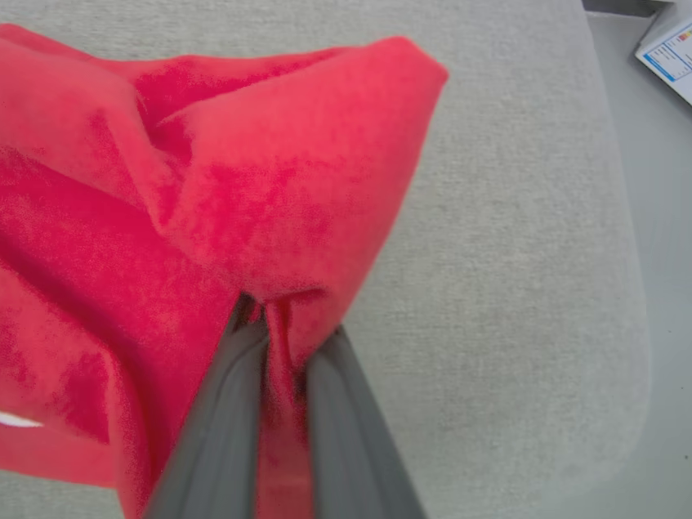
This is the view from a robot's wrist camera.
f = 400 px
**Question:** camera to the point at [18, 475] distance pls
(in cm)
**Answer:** 14.6cm

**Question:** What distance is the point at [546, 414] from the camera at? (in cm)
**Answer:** 21.1cm

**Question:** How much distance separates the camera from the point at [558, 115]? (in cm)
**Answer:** 23.8cm

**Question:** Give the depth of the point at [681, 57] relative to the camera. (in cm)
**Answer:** 65.6cm

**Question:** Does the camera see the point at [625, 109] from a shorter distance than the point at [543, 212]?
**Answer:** No

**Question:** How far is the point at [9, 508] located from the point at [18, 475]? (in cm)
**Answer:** 1.3cm

